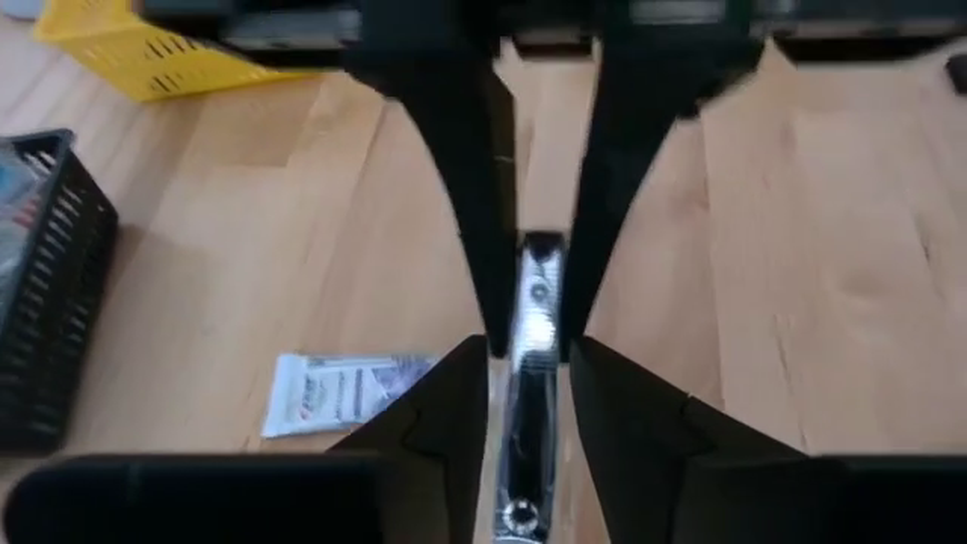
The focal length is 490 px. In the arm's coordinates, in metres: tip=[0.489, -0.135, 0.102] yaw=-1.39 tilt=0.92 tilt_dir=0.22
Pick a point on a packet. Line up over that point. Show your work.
Packet: at (334, 392)
Spot straight below the gripper: (532, 379)
Gap right in the picture ≈ -0.078 m
Gap up in the picture ≈ 0.025 m, after correcting for the viewing angle (in raw pixels, the point is below the landing spot)
Picture right, in the arm's axes = (cos(yaw), sin(yaw)) = (cos(-1.39), sin(-1.39)) = (0.180, -0.984)
Picture up, in the arm's axes = (-sin(yaw), cos(yaw)) = (0.984, 0.180)
Move = gap right × picture right + gap up × picture up = -0.078 × (0.180, -0.984) + 0.025 × (0.984, 0.180) = (0.011, 0.081) m
Goal = tip + move = (0.489, -0.135) + (0.011, 0.081) = (0.500, -0.054) m
Length of the move = √(0.011² + 0.081²) = 0.082 m
Lined up to begin with (within 0.02 m)? 0.082 ≥ 0.02, so no
